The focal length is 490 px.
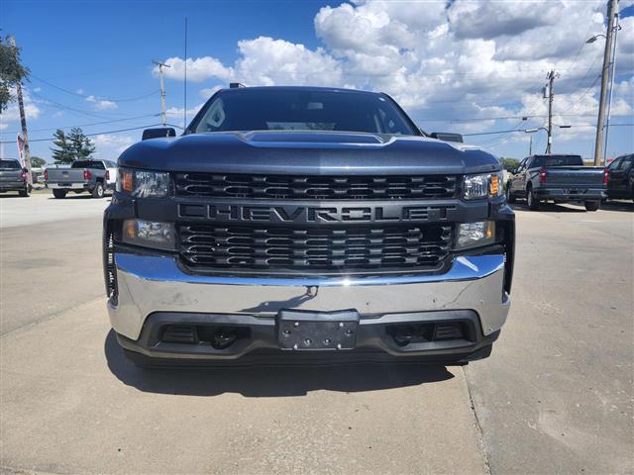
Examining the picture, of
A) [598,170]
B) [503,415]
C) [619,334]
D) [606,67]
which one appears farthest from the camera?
[606,67]

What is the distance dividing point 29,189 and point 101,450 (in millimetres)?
26847

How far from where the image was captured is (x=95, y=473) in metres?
2.16

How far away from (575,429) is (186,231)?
7.26 ft

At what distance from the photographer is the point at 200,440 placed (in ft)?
7.90

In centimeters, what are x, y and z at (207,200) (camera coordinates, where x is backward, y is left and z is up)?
(-231, 52, 18)

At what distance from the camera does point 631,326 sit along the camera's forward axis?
13.3 feet

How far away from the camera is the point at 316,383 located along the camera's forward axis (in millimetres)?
2994

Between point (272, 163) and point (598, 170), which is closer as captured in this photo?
point (272, 163)

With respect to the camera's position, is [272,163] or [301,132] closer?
[272,163]

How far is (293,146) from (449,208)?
0.83 meters

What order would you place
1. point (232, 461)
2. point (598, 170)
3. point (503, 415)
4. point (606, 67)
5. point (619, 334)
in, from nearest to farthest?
point (232, 461) < point (503, 415) < point (619, 334) < point (598, 170) < point (606, 67)

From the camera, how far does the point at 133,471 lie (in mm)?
2182

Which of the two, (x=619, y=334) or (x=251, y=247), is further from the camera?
(x=619, y=334)

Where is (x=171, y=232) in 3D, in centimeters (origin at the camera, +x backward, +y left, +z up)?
(-236, 70, 3)

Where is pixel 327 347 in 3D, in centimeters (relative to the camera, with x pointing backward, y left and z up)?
(-228, -5, -51)

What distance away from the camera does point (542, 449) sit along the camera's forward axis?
2.34 m

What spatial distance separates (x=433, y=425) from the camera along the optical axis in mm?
2555

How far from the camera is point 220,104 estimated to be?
159 inches

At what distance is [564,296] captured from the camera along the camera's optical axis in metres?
4.98

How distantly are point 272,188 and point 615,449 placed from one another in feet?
6.77

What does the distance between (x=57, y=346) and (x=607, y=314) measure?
4558mm

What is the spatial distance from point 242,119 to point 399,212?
6.18 ft
